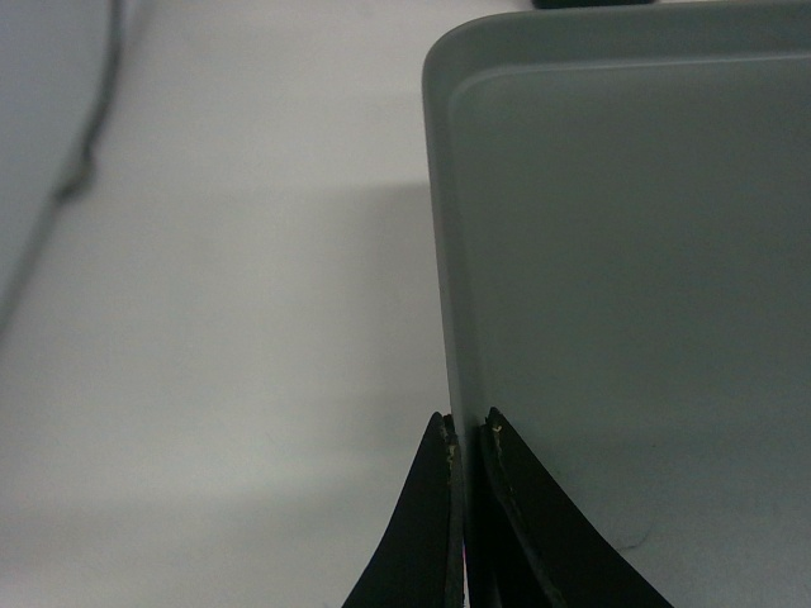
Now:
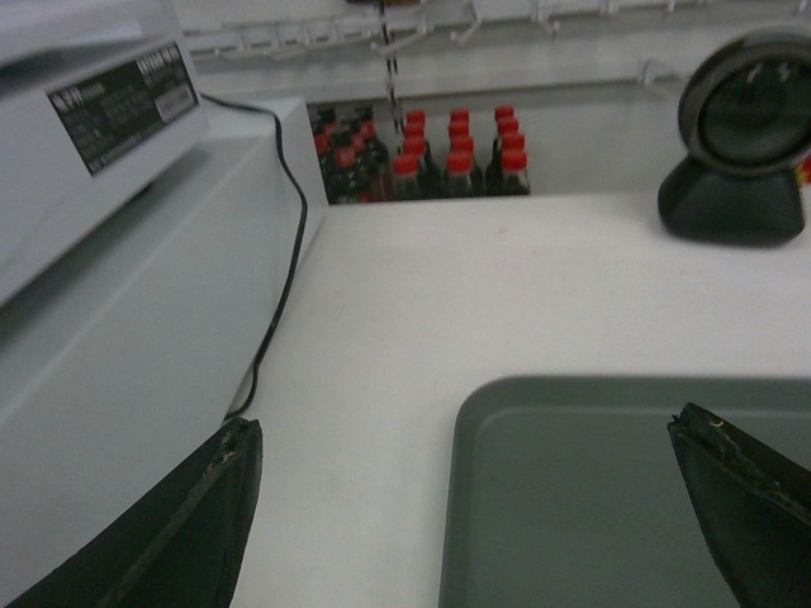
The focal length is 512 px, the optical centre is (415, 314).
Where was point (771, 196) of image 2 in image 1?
out of view
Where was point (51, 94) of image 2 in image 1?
out of view
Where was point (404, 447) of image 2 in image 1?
[275, 215]
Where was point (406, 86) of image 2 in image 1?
out of view
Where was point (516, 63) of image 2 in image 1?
out of view
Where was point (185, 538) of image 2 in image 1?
on the gripper
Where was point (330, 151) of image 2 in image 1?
out of view
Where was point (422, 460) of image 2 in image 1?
[295, 225]
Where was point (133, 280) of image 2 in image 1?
out of view
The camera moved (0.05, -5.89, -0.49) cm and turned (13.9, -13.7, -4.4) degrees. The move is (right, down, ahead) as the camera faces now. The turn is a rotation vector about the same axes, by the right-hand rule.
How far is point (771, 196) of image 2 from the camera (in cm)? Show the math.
In image 1: out of view, so can't triangulate
Estimated depth ≈ 35.9 cm
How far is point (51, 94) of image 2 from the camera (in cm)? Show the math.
In image 1: out of view, so can't triangulate
Estimated depth ≈ 19.1 cm
